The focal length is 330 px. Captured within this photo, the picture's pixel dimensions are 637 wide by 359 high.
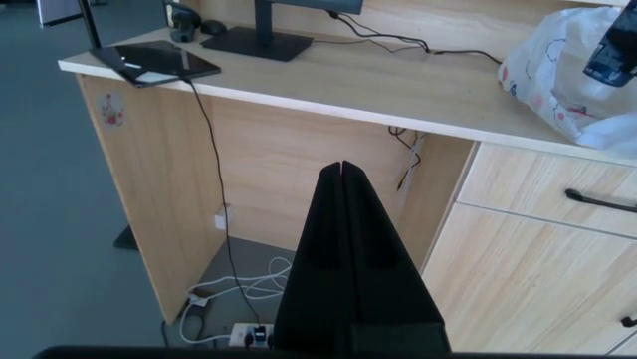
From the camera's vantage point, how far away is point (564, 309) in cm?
74.0

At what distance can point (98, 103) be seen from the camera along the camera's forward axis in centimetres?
65.7

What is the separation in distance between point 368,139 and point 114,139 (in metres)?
0.769

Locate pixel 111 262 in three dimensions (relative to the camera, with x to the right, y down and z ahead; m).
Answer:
(-0.952, 0.337, 1.469)

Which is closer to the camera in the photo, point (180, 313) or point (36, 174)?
point (180, 313)

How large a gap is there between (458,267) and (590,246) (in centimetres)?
25.0

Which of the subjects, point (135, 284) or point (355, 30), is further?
point (135, 284)

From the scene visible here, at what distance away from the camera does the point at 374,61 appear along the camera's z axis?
776mm

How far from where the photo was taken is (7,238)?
1543 mm

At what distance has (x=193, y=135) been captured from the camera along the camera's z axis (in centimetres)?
109.2

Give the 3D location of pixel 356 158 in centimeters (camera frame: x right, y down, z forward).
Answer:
(13.8, -11.3, 120.5)

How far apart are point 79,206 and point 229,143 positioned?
1048 mm

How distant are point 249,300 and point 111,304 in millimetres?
563

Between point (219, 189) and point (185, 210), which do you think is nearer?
point (185, 210)

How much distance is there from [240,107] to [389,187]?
642 mm

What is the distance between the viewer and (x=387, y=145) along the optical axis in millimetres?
1147

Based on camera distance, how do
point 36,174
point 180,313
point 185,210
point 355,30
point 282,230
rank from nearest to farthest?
1. point 355,30
2. point 185,210
3. point 180,313
4. point 282,230
5. point 36,174

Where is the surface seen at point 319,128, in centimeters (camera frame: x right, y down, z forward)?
(0.1, -21.7, 116.2)

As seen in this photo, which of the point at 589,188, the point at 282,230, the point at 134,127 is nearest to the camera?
the point at 589,188

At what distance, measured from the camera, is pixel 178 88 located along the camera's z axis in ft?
1.917

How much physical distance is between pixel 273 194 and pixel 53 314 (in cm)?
99.9

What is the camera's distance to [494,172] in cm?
59.3

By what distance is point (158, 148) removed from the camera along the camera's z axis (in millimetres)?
914
